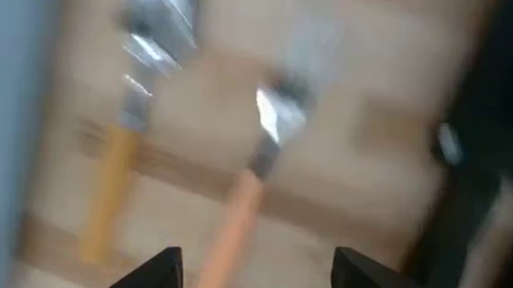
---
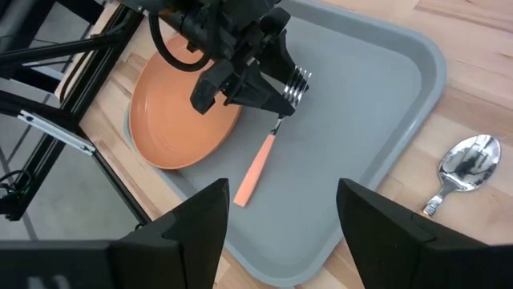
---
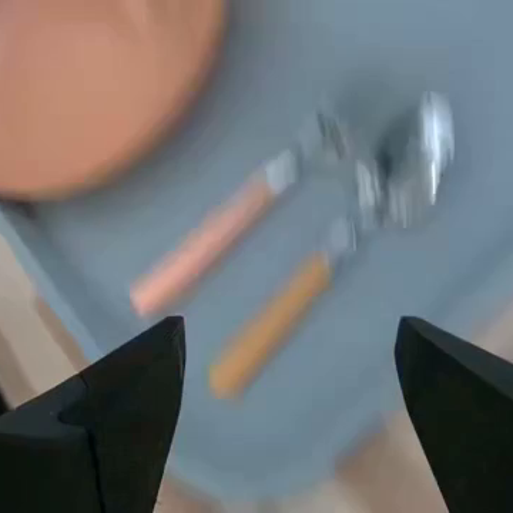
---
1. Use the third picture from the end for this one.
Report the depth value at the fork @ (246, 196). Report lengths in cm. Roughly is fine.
24
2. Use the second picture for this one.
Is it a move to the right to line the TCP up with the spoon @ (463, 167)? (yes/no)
Yes.
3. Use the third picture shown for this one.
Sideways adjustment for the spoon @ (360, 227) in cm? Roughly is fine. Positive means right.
5
